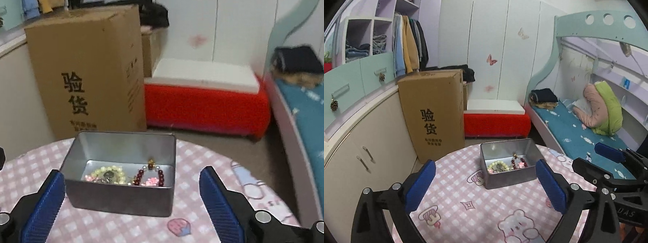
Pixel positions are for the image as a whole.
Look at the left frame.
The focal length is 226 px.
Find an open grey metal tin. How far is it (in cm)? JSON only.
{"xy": [119, 197], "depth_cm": 26.4}
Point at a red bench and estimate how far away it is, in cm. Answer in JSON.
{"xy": [206, 104], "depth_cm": 126.1}
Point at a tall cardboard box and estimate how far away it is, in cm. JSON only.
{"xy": [90, 72], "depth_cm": 91.6}
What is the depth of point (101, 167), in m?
0.36
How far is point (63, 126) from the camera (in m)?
1.18
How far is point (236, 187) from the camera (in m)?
0.30
